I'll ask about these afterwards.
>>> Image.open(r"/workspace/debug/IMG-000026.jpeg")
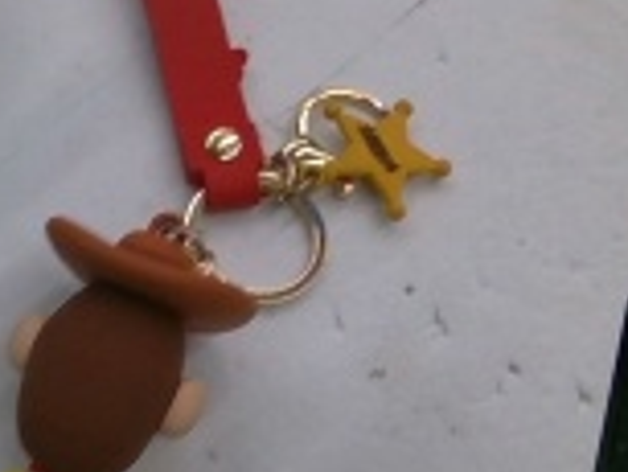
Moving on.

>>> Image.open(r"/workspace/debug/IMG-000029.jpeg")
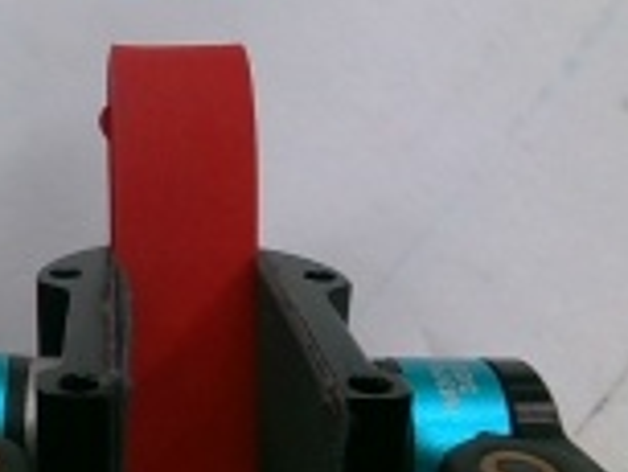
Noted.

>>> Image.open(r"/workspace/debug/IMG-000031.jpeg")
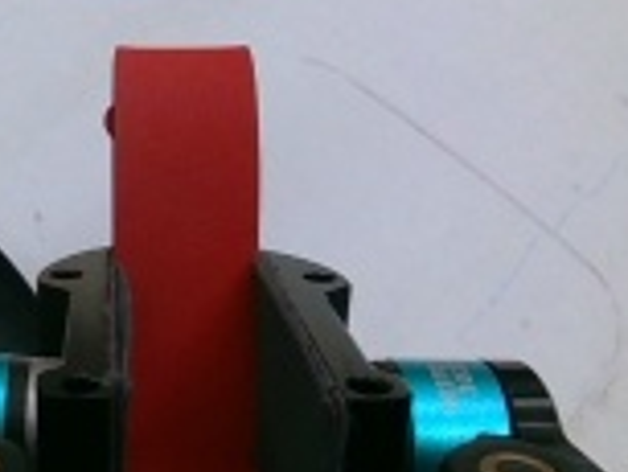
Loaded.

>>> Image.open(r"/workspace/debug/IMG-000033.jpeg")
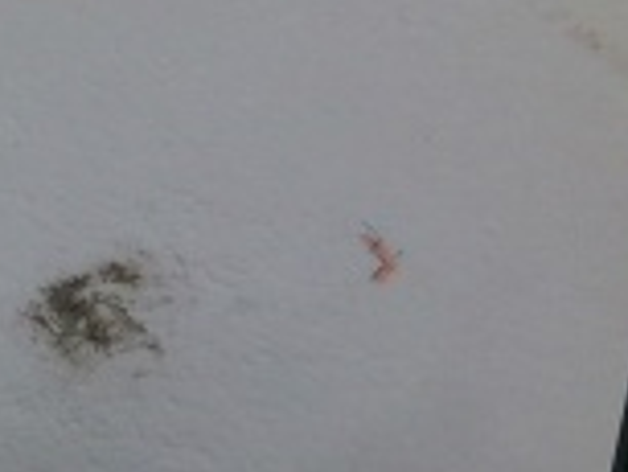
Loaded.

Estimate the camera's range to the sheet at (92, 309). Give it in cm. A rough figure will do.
Approximately 15 cm.
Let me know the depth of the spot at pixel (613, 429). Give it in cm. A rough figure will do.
Approximately 17 cm.
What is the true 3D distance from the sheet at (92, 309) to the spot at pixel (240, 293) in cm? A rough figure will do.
Approximately 3 cm.
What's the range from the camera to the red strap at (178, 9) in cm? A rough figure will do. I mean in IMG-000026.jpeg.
Approximately 21 cm.
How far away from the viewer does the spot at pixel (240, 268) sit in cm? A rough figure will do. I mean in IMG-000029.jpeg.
Approximately 9 cm.
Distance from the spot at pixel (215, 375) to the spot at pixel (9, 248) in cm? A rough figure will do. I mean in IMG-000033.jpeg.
Approximately 4 cm.
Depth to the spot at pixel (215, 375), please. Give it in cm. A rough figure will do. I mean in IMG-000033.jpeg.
Approximately 15 cm.
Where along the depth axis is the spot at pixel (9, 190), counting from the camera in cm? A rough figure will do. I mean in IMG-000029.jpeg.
Approximately 14 cm.
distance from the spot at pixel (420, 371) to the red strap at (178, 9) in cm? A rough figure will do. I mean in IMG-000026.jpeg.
Approximately 10 cm.
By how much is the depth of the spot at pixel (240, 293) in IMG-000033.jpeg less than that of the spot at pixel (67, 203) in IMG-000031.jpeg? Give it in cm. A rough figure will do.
11 cm.
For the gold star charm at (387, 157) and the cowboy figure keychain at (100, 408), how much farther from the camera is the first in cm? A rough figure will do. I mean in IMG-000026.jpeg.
Approximately 6 cm.
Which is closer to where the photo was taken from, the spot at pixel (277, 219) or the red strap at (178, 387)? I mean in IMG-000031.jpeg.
The red strap at (178, 387).
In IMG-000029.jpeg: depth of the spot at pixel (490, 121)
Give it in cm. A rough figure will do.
Approximately 16 cm.
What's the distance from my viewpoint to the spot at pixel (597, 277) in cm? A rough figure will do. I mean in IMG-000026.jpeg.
Approximately 21 cm.
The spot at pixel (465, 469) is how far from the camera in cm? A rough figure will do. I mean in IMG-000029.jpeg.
Approximately 7 cm.
